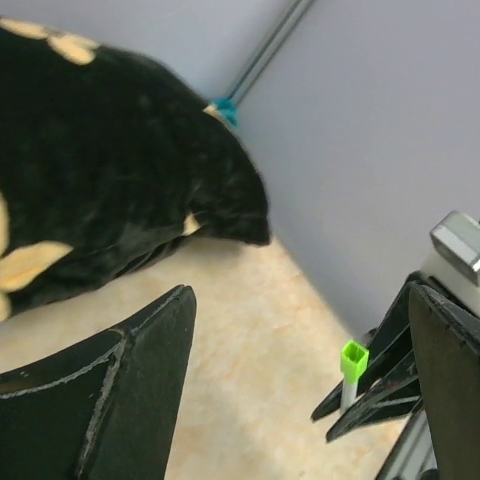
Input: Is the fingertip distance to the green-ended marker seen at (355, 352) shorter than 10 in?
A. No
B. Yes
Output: B
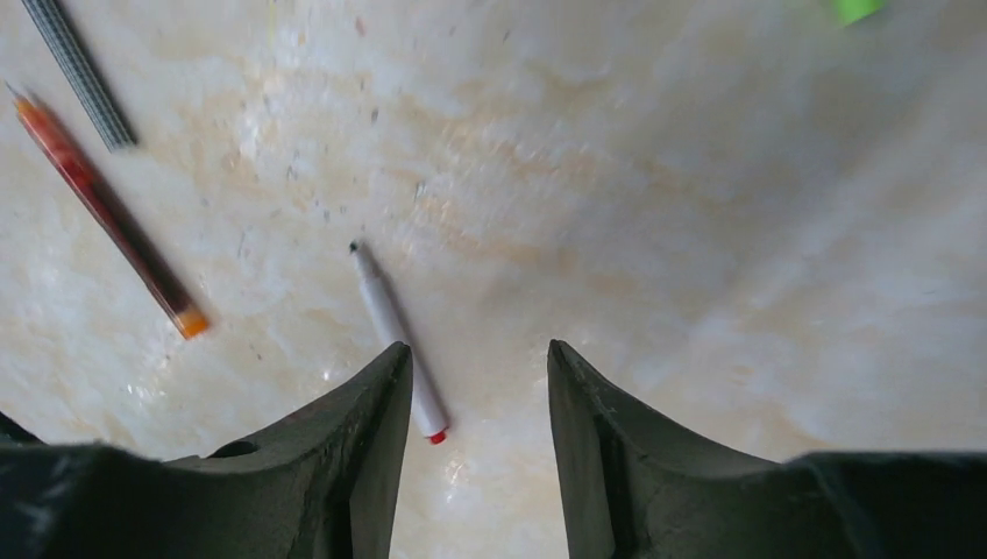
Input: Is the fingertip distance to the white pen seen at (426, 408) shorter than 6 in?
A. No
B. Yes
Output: B
